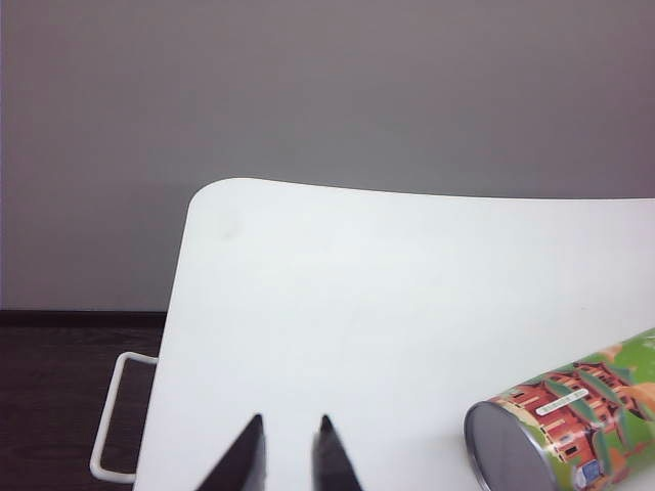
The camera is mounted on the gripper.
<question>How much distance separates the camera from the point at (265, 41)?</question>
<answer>704 mm</answer>
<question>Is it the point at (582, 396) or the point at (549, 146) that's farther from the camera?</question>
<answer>the point at (549, 146)</answer>
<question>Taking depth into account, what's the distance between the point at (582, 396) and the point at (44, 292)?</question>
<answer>1152 mm</answer>
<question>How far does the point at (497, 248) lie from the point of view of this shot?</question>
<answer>435 mm</answer>
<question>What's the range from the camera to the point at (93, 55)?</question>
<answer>698 mm</answer>
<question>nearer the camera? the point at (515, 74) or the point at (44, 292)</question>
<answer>the point at (515, 74)</answer>
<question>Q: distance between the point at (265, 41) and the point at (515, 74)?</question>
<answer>410 mm</answer>
